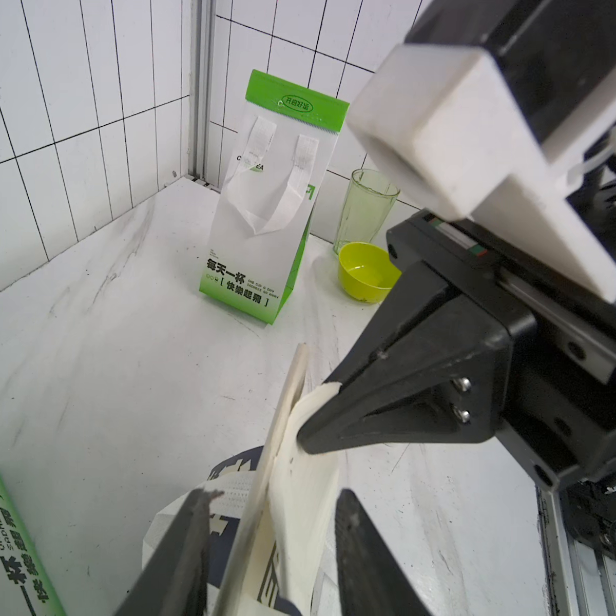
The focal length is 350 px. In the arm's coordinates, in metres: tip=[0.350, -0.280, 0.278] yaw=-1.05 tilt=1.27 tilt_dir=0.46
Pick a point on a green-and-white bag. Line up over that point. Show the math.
Green-and-white bag: pixel (294, 118)
Where the gripper would land: (255, 527)
Gap right in the picture ≈ 0.039 m
Gap up in the picture ≈ 0.396 m
Picture right, in the arm's axes = (cos(yaw), sin(yaw)) = (cos(-1.05), sin(-1.05)) = (0.498, -0.867)
Picture up, in the arm's axes = (-sin(yaw), cos(yaw)) = (0.867, 0.498)
Move = gap right × picture right + gap up × picture up = 0.039 × (0.498, -0.867) + 0.396 × (0.867, 0.498) = (0.363, 0.163) m
Target = tip + move = (0.350, -0.280) + (0.363, 0.163) = (0.713, -0.117) m
Length of the move = √(0.363² + 0.163²) = 0.398 m
Lined up to begin with (within 0.02 m)? 0.398 ≥ 0.02, so no
